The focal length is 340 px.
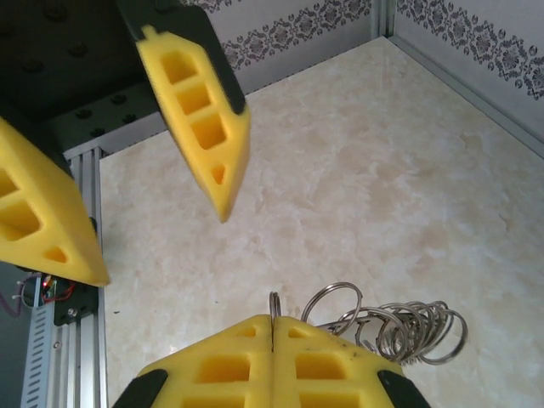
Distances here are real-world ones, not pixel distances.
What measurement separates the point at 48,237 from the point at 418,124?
0.61m

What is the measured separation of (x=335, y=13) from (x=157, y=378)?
0.84m

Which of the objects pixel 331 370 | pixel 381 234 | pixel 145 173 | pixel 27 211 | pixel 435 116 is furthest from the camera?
pixel 145 173

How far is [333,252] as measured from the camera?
486 millimetres

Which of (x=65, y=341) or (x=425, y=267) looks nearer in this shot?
(x=425, y=267)

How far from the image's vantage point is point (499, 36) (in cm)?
52.8

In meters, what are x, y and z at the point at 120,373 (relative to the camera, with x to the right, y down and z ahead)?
(-0.210, 0.230, 0.458)

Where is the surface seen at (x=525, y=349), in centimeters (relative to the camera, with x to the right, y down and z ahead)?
(28.0, 15.7, 36.6)

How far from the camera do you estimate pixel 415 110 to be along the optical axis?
0.61m

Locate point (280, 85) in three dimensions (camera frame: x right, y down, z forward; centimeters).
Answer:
(1.9, -27.3, 74.5)

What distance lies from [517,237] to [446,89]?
317mm

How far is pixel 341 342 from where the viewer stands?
0.07 metres

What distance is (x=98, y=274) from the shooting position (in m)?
0.11

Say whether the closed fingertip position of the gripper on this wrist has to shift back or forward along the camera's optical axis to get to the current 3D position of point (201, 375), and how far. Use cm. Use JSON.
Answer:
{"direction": "back", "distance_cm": 2.6}

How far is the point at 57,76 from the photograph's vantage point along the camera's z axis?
123mm

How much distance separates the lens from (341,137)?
612 mm

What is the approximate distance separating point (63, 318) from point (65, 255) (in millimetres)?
522

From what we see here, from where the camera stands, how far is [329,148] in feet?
1.98

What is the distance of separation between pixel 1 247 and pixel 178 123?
0.06 metres

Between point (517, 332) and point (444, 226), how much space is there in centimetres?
15.2

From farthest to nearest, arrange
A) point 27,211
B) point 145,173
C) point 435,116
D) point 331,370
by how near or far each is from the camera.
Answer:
1. point 145,173
2. point 435,116
3. point 27,211
4. point 331,370

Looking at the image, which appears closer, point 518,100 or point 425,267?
point 425,267

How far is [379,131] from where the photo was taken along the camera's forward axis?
59.8 centimetres

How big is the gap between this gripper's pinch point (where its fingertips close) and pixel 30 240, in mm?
76

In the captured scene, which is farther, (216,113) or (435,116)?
(435,116)

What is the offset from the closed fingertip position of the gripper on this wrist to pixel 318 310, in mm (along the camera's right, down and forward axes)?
(61, 102, 350)

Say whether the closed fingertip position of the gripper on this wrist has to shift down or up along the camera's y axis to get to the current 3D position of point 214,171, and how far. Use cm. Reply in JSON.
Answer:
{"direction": "up", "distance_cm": 4.8}
